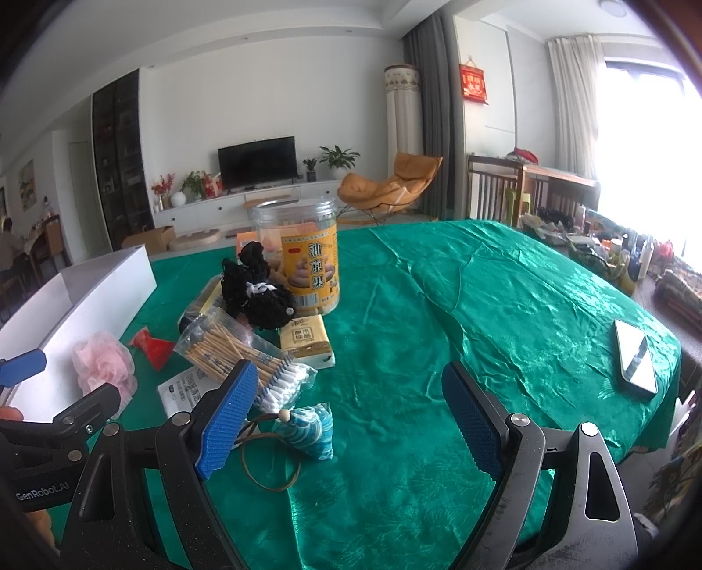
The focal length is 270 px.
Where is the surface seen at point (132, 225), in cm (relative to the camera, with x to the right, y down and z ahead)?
(-253.5, -77.4, 241.2)

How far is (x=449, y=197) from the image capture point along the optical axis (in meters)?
2.442

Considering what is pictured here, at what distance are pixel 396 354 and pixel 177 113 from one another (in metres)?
3.340

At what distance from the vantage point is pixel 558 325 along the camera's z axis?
0.302 meters

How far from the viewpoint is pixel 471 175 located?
7.143 feet

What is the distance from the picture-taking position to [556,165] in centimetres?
230.9

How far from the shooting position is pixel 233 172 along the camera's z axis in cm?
254.8

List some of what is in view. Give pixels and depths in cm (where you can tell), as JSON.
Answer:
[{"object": "phone", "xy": [636, 362]}, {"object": "small blue-and-white striped pouch", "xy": [311, 432], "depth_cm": 17.7}]

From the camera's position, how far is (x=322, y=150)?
8.729 ft

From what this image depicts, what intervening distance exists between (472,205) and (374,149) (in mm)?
1266

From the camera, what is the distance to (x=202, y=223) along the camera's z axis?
2.590 meters

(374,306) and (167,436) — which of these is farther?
(374,306)

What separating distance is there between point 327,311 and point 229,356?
16.6cm

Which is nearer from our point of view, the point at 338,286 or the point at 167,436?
the point at 167,436

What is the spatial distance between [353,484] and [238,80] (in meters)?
3.333

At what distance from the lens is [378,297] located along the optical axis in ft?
1.334

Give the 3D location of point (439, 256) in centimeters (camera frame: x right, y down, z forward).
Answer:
(18.9, -6.8, 52.6)

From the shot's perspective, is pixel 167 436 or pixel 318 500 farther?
pixel 318 500
